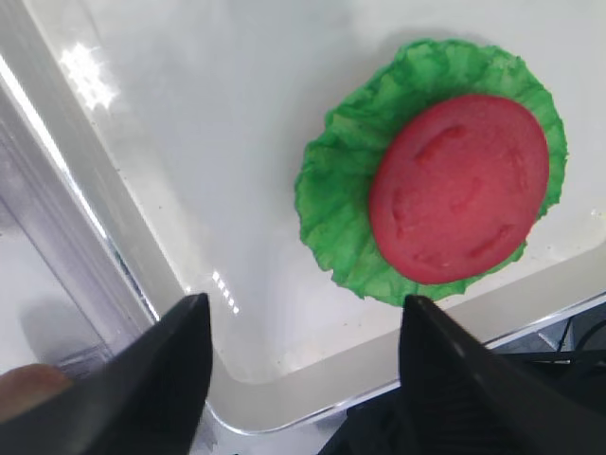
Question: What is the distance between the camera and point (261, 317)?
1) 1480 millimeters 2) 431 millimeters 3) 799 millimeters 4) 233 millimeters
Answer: 4) 233 millimeters

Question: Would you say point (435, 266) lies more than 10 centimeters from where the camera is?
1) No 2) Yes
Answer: 2) Yes

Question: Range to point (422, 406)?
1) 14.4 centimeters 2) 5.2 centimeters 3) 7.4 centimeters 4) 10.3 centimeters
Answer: 4) 10.3 centimeters

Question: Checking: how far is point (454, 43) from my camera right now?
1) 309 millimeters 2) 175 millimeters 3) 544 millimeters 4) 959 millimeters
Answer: 2) 175 millimeters

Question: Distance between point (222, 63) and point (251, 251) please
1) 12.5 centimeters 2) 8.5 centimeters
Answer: 2) 8.5 centimeters

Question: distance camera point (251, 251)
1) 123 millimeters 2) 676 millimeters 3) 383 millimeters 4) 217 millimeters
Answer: 4) 217 millimeters

